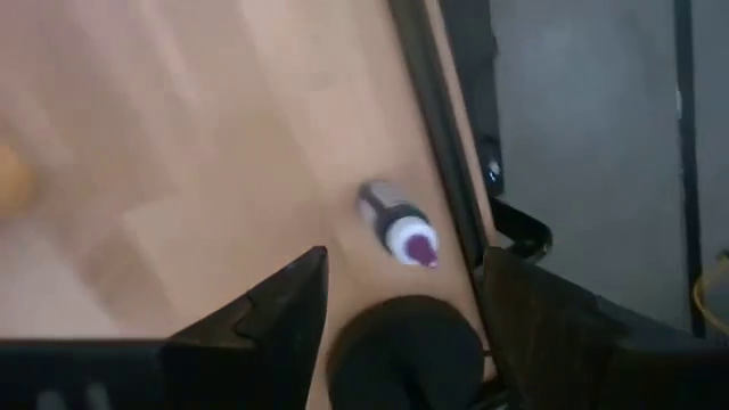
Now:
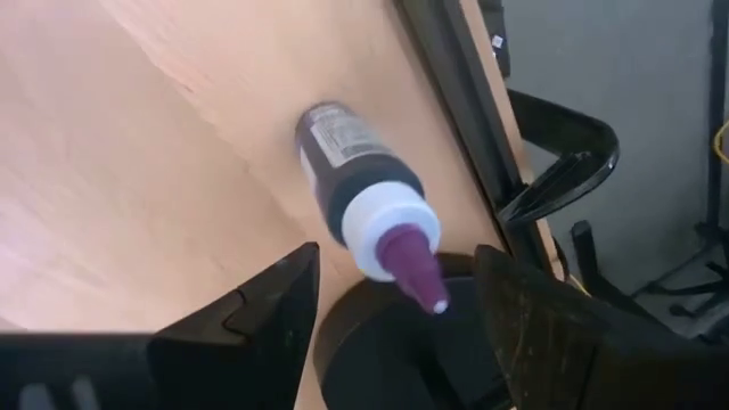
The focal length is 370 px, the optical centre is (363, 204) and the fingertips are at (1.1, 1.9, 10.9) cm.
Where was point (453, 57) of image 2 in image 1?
[455, 168]
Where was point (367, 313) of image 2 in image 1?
[368, 328]
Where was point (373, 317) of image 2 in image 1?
[373, 329]
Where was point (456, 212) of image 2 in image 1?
[445, 267]
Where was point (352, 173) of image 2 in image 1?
[394, 211]
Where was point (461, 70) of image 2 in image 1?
[460, 178]
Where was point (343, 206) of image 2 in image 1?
[387, 228]
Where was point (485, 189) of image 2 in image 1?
[466, 254]
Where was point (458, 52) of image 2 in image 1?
[458, 166]
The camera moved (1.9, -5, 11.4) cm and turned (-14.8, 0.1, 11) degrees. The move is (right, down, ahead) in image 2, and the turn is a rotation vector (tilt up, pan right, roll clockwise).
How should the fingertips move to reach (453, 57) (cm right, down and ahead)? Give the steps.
In image 1: (455, 168)
Lens distortion: small, but the point shifts too little to triangulate reliably
Estimated depth ≈ 16.6 cm
Right of the camera = (x - centre x) × depth / focal length = (453 - 363) × 16.6 / 370 = 4.0 cm
Down from the camera = (y - centre y) × depth / focal length = (57 - 204) × 16.6 / 370 = -6.6 cm
From the fingertips = (right, down, depth) - fingertips = (4.0, -6.6, 16.6) - (1.1, 1.9, 10.9) = (2.9, -8.5, 5.7) cm
Is that point where the fingertips would close? no
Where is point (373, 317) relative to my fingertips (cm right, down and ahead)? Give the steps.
In image 1: (373, 329)
Lens distortion: small
Corrected for the turn = (373, 329) rotated by (14.8, -0.1, -11) degrees = (385, 226)
Shift in y = 226 - 317 = -91 px
Pixels from centre = 226 - 204 = 22 px
Depth = (focal length × move down - pixels from centre × move ahead) / shift = (370 × (-5) - 22 × 11.4) / (-91) = (-1850 - 250.8) / (-91) = -2100.8 / (-91) = 23.1 cm
Right of the camera = (x - centre x) × depth / focal length = (373 - 363) × 23.1 / 370 = 0.6 cm
Down from the camera = (y - centre y) × depth / focal length = (317 - 204) × 23.1 / 370 = 7.1 cm
From the fingertips = (right, down, depth) - fingertips = (0.6, 7.1, 23.1) - (1.1, 1.9, 10.9) = (-0.5, 5.2, 12.2) cm
Is that point where the fingertips would close? no
